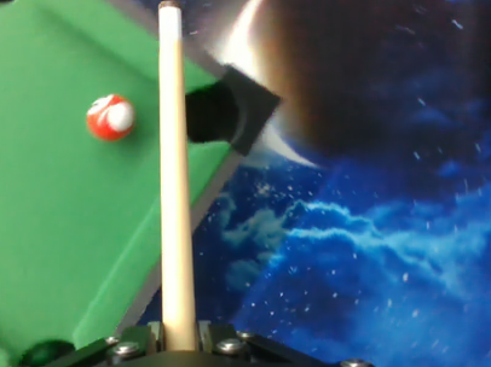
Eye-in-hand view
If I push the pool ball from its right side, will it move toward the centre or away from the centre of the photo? away from the centre
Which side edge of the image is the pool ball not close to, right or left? right
